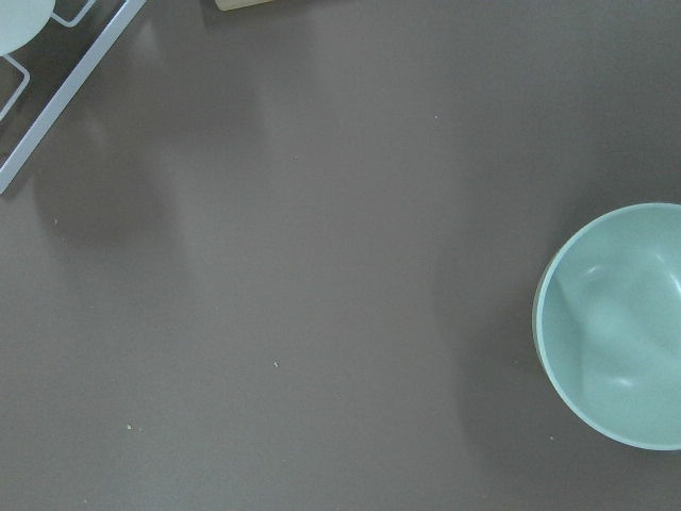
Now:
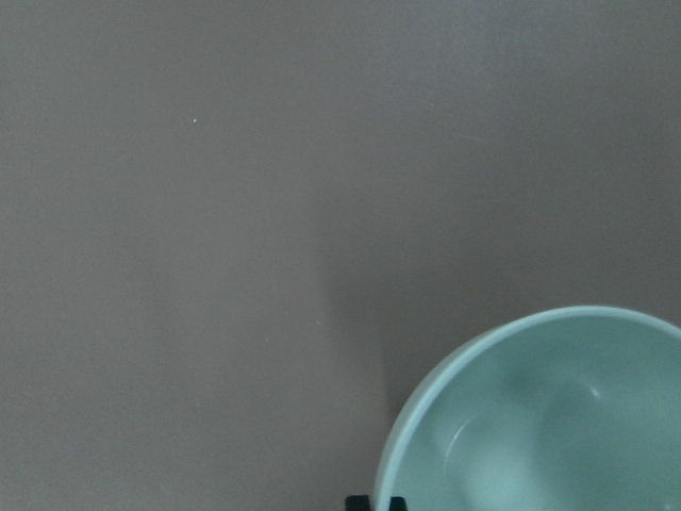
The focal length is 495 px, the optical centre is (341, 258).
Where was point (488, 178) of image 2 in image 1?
[619, 138]
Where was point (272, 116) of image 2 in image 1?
[479, 109]
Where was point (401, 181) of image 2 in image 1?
[560, 143]
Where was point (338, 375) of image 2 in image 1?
[524, 260]
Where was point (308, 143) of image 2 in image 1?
[501, 124]
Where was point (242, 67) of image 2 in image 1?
[460, 82]
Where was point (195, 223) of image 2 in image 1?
[437, 175]
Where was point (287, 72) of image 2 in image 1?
[487, 82]
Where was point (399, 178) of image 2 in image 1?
[559, 141]
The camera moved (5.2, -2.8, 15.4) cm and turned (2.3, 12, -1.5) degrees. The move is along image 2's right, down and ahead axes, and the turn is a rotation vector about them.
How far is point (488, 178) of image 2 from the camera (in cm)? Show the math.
Same point in image 1: (619, 138)
Lens distortion: small
Corrected for the turn = (619, 138) rotated by (-2.3, -12, 1.5) degrees = (496, 174)
Shift in x = 496 - 488 = 8 px, too small to triangulate
Depth ≈ 21.4 cm
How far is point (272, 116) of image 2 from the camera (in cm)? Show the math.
Same point in image 1: (479, 109)
Lens distortion: small
Corrected for the turn = (479, 109) rotated by (-2.3, -12, 1.5) degrees = (374, 137)
Shift in x = 374 - 272 = 102 px
Pixels from centre = 374 - 341 = 33 px
Depth = (focal length · move right - pixels from centre · move ahead) / shift = (495 · 5.2 - 33 · 15.4) / 102 = (2574 - 508.2) / 102 = 2065.8 / 102 = 20.3 cm
